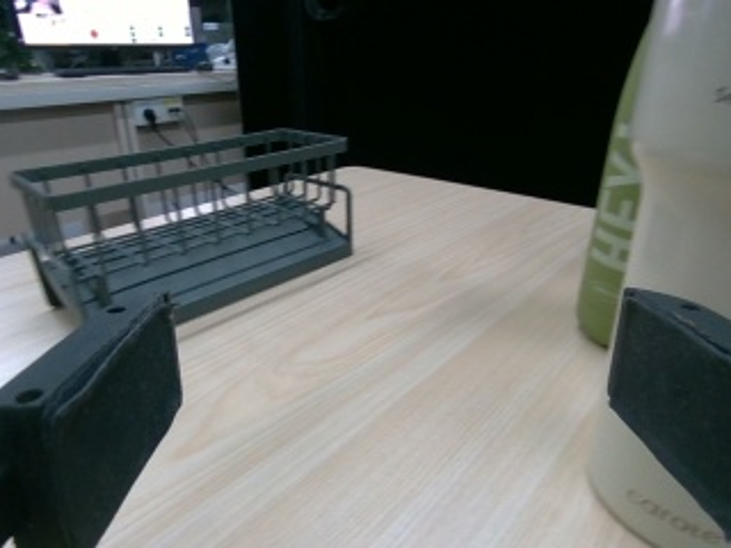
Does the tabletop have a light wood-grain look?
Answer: Yes, it does.
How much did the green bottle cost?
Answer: The photo can't show what the green bottle cost.
Give me the depth of the bottle at (608, 229). (Unit: inches)
Answer: 11.1 inches
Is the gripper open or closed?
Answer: It is open.
Measure how far the spot at (158, 94) and the bottle at (608, 229) are from each other. (Unit: inches)
Answer: 65.9 inches
Which one is closer to the lens, the spot at (263, 355) or the spot at (62, 90), in this image?
Answer: The spot at (263, 355)
